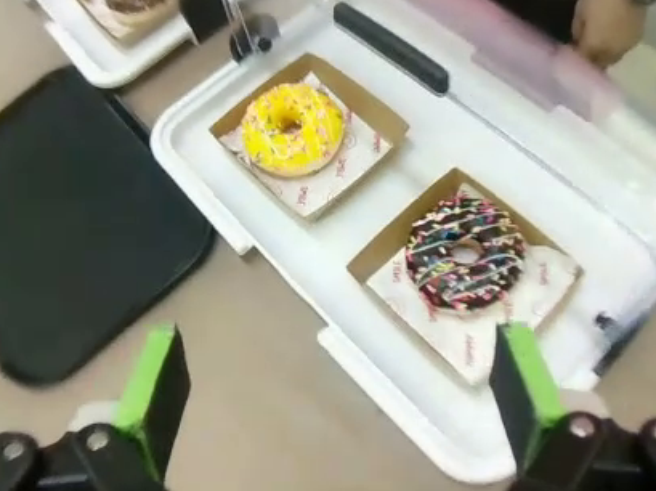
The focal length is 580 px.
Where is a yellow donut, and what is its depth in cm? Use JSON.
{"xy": [292, 127], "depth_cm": 54.1}
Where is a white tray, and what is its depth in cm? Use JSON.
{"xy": [446, 416], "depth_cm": 39.1}
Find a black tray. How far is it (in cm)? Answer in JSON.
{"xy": [68, 231], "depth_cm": 59.3}
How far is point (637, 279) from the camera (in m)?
0.395
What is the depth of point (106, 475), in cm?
8.6
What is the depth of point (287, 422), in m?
0.420
